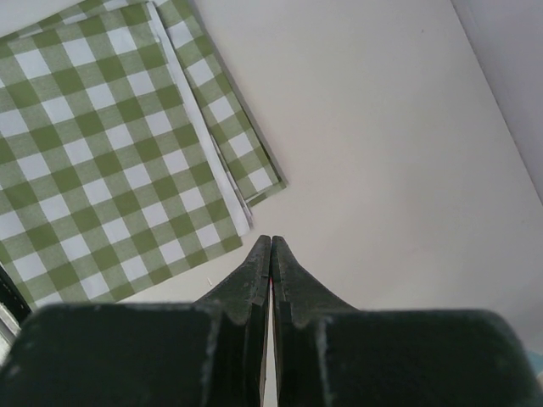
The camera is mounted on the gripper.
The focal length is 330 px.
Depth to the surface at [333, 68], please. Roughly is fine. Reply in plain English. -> Somewhere near 457 millimeters.
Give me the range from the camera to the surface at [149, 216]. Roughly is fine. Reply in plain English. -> Around 401 millimeters.
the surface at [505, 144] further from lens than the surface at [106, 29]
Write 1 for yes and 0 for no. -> 1
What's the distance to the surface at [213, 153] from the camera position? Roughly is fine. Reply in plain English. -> Close to 418 millimeters.
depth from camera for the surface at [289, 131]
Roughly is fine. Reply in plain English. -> It's about 444 millimeters away.
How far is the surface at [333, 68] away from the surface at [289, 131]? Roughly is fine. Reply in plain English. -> Estimated: 110 millimeters.
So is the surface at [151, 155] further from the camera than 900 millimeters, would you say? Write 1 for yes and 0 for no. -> 0
